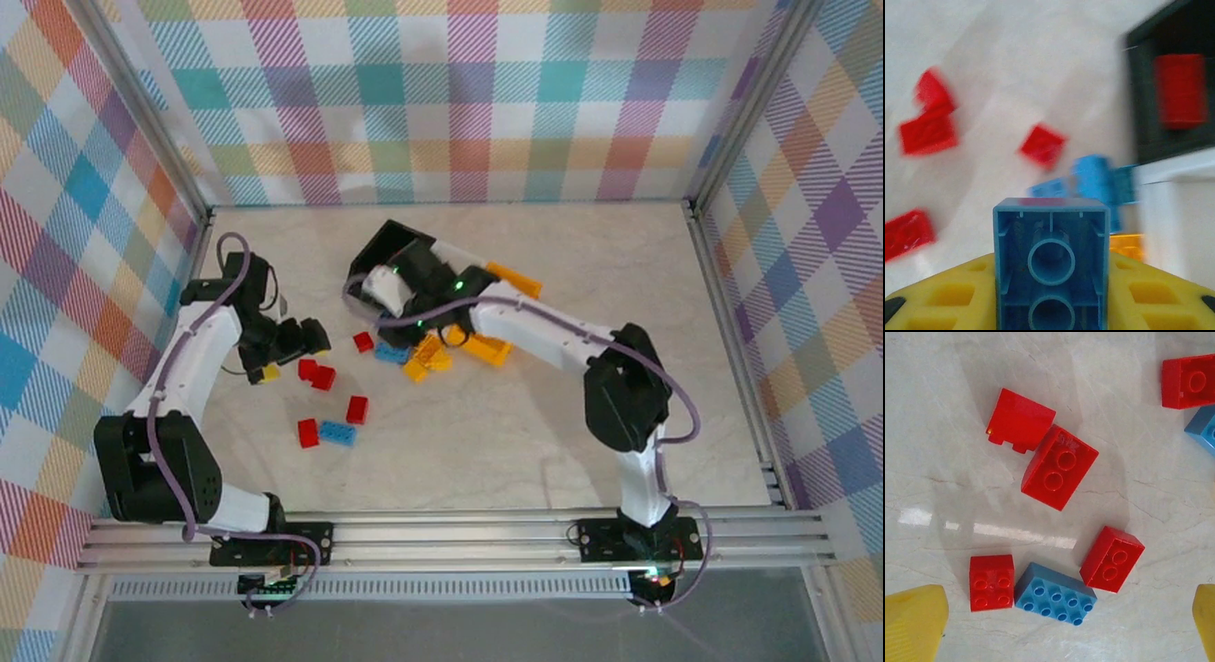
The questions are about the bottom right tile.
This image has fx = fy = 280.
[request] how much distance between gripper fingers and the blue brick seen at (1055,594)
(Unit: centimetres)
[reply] approximately 12.9 centimetres
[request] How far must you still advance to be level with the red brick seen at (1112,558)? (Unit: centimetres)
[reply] approximately 10.5 centimetres
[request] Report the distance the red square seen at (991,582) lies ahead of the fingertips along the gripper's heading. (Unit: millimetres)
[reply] approximately 83 millimetres
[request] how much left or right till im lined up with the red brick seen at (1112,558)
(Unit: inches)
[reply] right: 1.4 inches
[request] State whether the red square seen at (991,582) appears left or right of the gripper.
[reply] left
